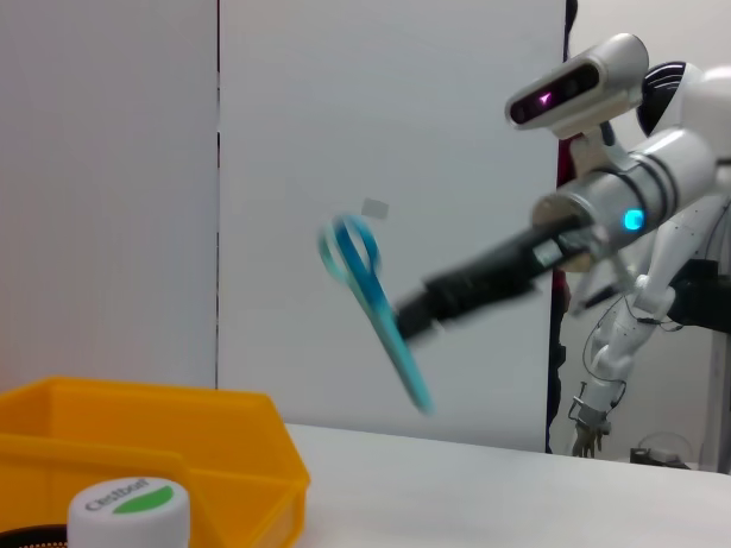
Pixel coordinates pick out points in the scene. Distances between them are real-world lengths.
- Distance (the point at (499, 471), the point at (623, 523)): 14.0 centimeters
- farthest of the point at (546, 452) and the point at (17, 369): the point at (546, 452)
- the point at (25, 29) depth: 57.3 centimeters
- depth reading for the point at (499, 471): 73.4 centimeters
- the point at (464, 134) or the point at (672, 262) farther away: the point at (672, 262)
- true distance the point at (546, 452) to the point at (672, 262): 114.6 centimeters
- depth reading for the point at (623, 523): 62.3 centimeters
